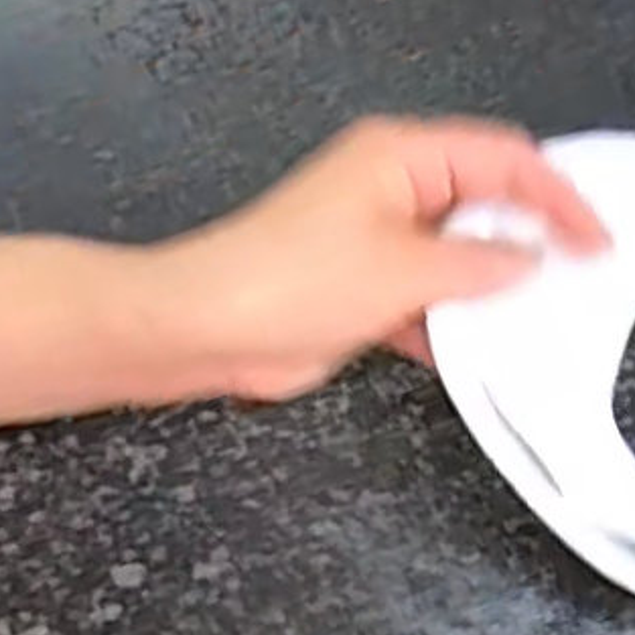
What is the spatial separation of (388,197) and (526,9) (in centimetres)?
18.3

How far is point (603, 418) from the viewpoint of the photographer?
1.232 feet

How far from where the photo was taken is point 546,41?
0.479m

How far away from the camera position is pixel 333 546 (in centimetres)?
40.3

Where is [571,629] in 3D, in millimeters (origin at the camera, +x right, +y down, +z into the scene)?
(87, 107, 395)

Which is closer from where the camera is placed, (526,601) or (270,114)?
(526,601)

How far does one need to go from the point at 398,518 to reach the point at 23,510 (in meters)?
0.132

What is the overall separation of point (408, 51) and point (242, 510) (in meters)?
0.198

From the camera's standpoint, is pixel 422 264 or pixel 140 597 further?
pixel 140 597

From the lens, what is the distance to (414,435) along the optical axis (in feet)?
1.376

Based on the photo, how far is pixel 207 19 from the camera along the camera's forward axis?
480 millimetres

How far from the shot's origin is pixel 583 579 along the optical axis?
0.401 meters

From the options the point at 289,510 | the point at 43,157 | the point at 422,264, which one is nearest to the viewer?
the point at 422,264

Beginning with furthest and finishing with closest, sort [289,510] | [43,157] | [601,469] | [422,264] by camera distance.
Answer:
1. [43,157]
2. [289,510]
3. [601,469]
4. [422,264]

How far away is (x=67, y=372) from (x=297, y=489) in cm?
10.5

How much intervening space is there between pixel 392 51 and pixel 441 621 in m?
0.226

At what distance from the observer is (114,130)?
1.515ft

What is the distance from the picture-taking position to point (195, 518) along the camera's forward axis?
405 mm

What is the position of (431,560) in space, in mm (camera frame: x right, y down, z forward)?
(40, 85, 403)

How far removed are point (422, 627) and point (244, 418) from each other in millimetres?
97

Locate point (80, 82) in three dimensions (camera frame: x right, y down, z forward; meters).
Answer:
(-0.095, -0.094, 0.471)

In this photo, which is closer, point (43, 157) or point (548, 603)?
point (548, 603)

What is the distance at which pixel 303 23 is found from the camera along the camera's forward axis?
1.571ft
